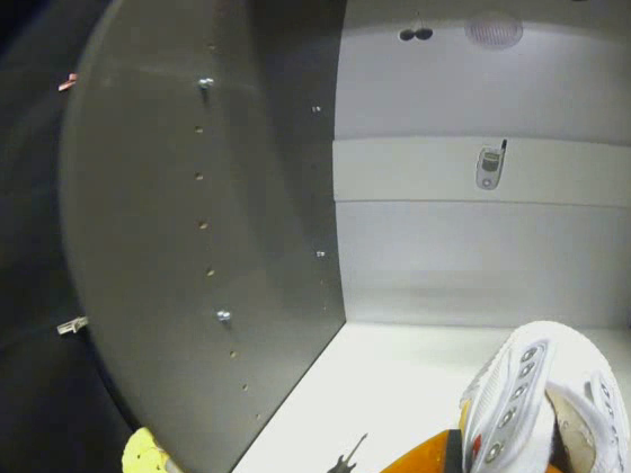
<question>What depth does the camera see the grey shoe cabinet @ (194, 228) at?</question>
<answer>8.4 in</answer>
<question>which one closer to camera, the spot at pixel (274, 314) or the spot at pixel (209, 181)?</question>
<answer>the spot at pixel (209, 181)</answer>
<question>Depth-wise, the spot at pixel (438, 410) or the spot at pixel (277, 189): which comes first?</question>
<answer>the spot at pixel (438, 410)</answer>
